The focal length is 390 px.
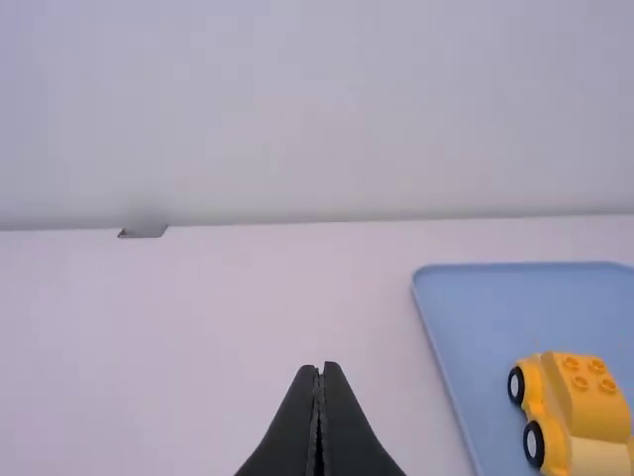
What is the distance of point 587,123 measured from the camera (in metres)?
0.533

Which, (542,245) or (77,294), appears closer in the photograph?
(77,294)

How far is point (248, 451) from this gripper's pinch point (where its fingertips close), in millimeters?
222

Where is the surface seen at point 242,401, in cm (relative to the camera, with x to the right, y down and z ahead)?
(-6.2, 12.9, 31.5)

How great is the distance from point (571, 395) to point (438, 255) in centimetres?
26.1

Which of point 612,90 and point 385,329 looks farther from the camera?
point 612,90

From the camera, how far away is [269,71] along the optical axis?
1.623 feet

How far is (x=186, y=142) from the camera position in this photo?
0.539 m

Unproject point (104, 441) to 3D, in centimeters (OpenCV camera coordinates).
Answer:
(-15.9, 14.8, 28.6)

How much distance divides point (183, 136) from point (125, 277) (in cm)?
20.6

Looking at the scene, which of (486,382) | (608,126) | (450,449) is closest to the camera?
(450,449)

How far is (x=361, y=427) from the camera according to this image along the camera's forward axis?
63 millimetres

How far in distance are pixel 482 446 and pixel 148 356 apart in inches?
11.41

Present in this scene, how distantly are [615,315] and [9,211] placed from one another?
0.806 m

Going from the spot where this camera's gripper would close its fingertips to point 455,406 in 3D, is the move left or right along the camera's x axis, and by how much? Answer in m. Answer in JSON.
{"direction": "right", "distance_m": 0.105}

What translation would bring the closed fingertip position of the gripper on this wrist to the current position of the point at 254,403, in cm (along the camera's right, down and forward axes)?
(-5.3, 9.5, 21.8)

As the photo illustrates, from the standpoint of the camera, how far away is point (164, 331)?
385mm

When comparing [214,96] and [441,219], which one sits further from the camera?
[441,219]

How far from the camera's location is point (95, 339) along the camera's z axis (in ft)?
1.231

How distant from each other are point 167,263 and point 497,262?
40.4 centimetres

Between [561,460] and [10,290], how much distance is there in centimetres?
55.5

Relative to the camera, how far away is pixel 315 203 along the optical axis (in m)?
0.586

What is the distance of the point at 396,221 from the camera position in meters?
0.575

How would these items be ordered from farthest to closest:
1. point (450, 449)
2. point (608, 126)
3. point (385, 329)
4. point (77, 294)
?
point (608, 126) → point (77, 294) → point (385, 329) → point (450, 449)

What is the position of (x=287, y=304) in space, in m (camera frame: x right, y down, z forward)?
(-0.033, 0.066, 0.416)

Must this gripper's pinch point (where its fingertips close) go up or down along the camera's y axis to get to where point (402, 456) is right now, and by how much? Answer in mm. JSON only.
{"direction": "down", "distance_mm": 116}

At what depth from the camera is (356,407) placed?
0.227 ft
